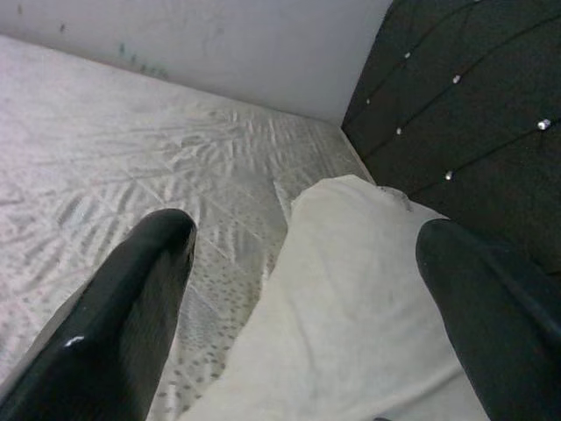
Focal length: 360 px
**Question:** How far is the spot at pixel (67,24) from where the picture was taken?
Options: 117.0 centimeters | 233.5 centimeters | 58.6 centimeters
**Answer:** 117.0 centimeters

**Question:** Of the spot at pixel (95,287) and the spot at pixel (148,191), which sits deeper in the scene?
Options: the spot at pixel (148,191) | the spot at pixel (95,287)
**Answer:** the spot at pixel (148,191)

**Question:** Tell me the distance from the viewpoint to the spot at pixel (533,68).
Options: 64.1 centimeters | 118.8 centimeters
**Answer:** 64.1 centimeters

**Question:** Which is nearer in depth, the spot at pixel (170,389) or the spot at pixel (394,111)?
Options: the spot at pixel (170,389) | the spot at pixel (394,111)
**Answer:** the spot at pixel (170,389)

**Question:** What is the distance between the camera and the spot at pixel (216,319)?
Options: 353.0 centimeters | 98.8 centimeters | 186.8 centimeters | 52.3 centimeters
**Answer:** 52.3 centimeters

**Question:** If you measured straight from the spot at pixel (170,389) to the spot at pixel (216,319) with a ruler, what would you get?
Options: 6.3 centimeters | 43.5 centimeters | 22.8 centimeters | 12.0 centimeters
**Answer:** 12.0 centimeters

